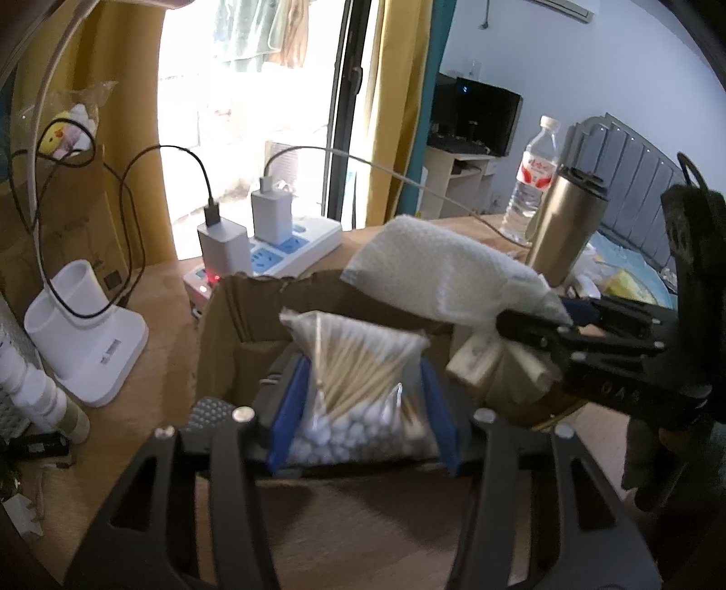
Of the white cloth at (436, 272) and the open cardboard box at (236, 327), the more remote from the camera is the open cardboard box.
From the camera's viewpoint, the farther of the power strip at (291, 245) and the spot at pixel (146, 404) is the power strip at (291, 245).
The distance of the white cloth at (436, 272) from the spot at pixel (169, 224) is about 15.6 in.
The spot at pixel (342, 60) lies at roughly 30.7 in from the camera.
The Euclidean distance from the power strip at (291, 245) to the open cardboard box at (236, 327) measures 4.8 in.
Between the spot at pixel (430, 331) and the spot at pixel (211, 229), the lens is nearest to the spot at pixel (211, 229).
